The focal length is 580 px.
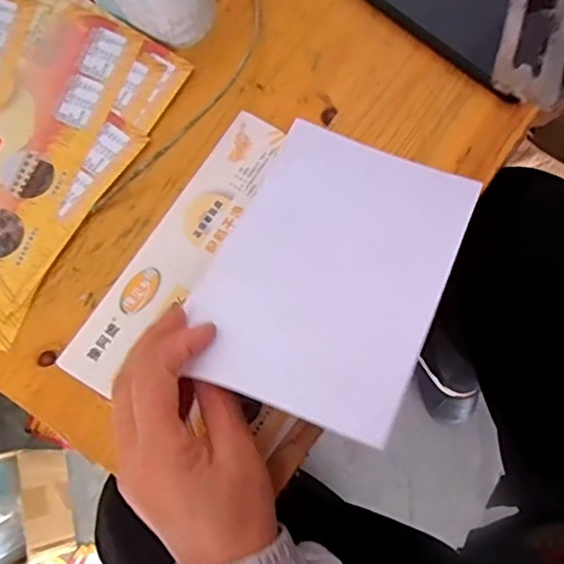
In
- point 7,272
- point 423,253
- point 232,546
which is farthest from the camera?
point 7,272

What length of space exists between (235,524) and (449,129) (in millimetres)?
299

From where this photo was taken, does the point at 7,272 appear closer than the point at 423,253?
No

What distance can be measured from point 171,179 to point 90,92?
0.084m

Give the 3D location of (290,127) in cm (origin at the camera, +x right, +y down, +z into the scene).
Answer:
(0.7, -10.8, 42.1)

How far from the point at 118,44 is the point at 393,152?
0.688 feet

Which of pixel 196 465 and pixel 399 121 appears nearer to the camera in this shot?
pixel 196 465

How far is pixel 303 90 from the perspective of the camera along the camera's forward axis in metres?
0.431

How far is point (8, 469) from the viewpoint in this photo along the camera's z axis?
0.789 metres

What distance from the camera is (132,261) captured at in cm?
40.0

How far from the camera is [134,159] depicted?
16.68 inches

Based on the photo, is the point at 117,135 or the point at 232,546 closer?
the point at 232,546

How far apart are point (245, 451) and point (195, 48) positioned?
0.301 metres

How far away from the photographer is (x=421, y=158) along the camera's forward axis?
1.344ft

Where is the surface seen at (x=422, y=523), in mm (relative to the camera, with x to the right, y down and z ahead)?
(206, 354, 818)

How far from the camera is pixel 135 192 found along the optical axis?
41.8cm

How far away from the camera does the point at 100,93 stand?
1.417 ft

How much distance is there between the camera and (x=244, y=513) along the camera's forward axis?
0.915 ft

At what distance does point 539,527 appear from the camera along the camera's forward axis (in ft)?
1.237

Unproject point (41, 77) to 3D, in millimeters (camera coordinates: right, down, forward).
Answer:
(-165, -140, 433)

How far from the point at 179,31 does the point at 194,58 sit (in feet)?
0.070

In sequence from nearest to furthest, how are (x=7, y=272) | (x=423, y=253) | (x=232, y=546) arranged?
(x=232, y=546)
(x=423, y=253)
(x=7, y=272)

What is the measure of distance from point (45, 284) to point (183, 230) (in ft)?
0.316
